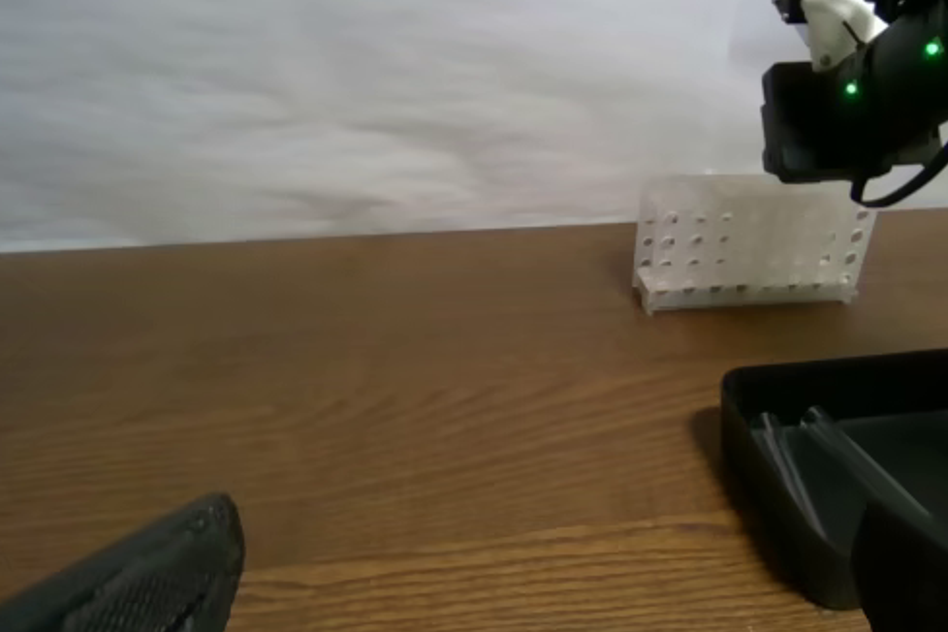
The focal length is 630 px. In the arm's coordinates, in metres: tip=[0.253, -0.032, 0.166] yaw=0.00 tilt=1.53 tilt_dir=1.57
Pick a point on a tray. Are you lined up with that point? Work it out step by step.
Tray: pixel (945, 475)
Where the gripper would land if lowered vertically: below the picture
Error right in the picture: about 0.219 m
Error up in the picture: about 0.197 m
Picture right, in the arm's axes = (cos(yaw), sin(yaw)) = (cos(0.00), sin(0.00)) = (1.000, 0.000)
Picture up, in the arm's axes = (-sin(yaw), cos(yaw)) = (0.000, 1.000)
Move = error right * picture right + error up * picture up = 0.219 * (1.000, 0.000) + 0.197 * (0.000, 1.000) = (0.219, 0.197) m
Target = tip + move = (0.253, -0.032) + (0.219, 0.197) = (0.472, 0.165) m
Length of the move = sqrt(0.219^2 + 0.197^2) = 0.295 m
Lined up (within 0.02 m)? 0.295 >= 0.02, so no
